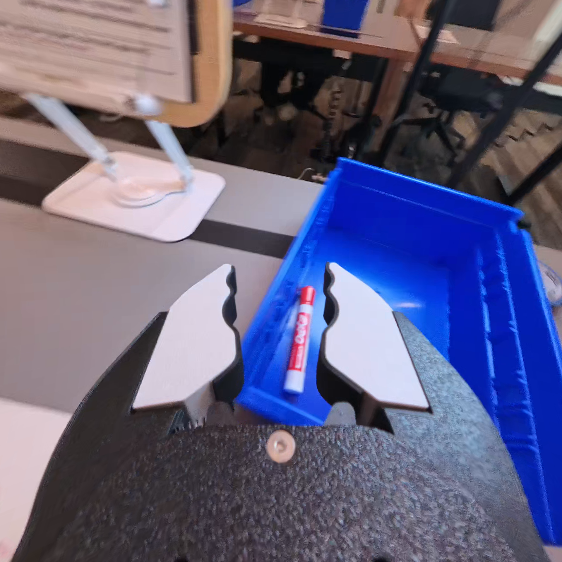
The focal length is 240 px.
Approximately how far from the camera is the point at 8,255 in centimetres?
29.3

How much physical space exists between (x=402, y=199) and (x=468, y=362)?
0.197 metres

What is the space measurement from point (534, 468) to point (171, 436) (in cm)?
23.6

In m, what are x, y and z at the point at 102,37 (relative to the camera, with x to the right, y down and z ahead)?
(-0.149, -0.203, 0.196)

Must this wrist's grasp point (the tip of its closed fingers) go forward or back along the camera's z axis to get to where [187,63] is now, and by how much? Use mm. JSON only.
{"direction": "forward", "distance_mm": 52}

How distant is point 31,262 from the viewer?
0.952 feet

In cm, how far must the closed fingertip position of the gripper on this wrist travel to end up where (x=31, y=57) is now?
30.6

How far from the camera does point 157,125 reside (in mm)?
273

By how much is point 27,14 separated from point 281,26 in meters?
1.282

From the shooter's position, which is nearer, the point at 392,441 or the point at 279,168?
the point at 392,441

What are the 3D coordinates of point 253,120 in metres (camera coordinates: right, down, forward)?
(-0.247, -1.421, 2.082)

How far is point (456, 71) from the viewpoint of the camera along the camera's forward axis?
1083 mm

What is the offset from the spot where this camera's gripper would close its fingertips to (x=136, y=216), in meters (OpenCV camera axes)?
(-0.211, -0.086, 0.199)

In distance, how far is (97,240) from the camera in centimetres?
31.8

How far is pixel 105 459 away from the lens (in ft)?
0.167

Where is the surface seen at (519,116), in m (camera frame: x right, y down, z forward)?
(2.709, -1.869, 2.676)

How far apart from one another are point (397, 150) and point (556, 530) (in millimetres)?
2341

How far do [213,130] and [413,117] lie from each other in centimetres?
171.2

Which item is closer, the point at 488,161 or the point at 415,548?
the point at 415,548

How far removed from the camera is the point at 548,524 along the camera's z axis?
137 mm

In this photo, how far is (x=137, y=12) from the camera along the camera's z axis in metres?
0.183

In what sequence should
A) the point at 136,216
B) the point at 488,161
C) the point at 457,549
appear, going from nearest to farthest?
1. the point at 457,549
2. the point at 136,216
3. the point at 488,161

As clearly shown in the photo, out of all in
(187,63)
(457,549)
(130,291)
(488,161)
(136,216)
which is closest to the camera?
(457,549)

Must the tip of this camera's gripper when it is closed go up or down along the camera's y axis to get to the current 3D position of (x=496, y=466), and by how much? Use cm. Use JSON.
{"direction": "down", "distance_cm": 4.7}

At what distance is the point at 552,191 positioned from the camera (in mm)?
1898

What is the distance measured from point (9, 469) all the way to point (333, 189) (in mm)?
399

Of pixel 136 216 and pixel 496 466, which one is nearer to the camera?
pixel 496 466
